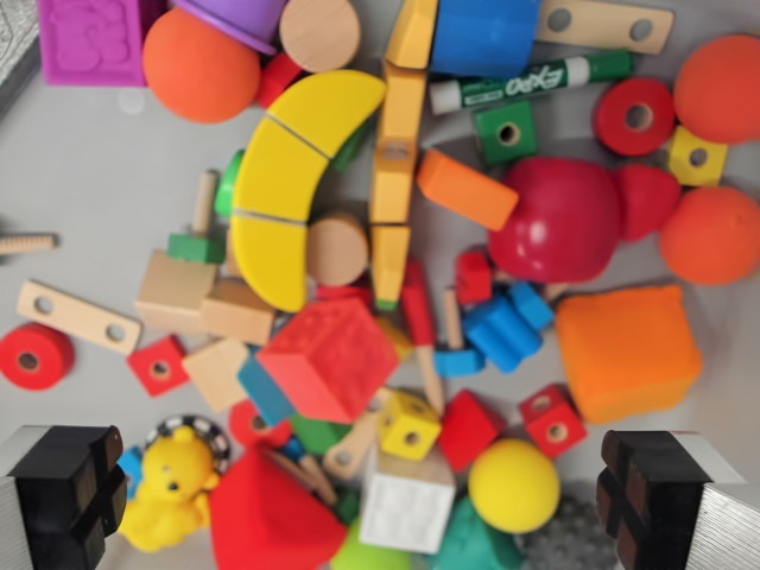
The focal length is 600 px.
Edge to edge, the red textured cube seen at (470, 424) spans 45 mm.
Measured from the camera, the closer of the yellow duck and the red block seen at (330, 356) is the red block.
